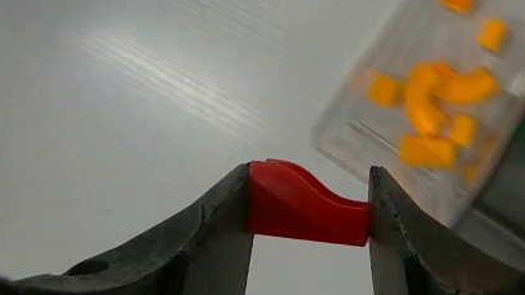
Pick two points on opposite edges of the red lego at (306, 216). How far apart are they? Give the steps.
Real size ≈ 1.8 cm
Opposite edges: (304, 240), (312, 175)
Size in the image = √((312 - 304)² + (240 - 175)²) = 65 px
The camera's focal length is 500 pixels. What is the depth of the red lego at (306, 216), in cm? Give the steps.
Depth = focal length · real size / size in the image = 500 · 1.8 / 65 = 13.8 cm
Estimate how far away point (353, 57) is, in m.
0.303
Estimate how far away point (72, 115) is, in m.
0.346
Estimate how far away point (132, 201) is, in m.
0.346
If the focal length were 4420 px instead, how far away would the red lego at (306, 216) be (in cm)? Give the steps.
Depth = focal length · real size / size in the image = 4420 · 1.8 / 65 = 122.4 cm
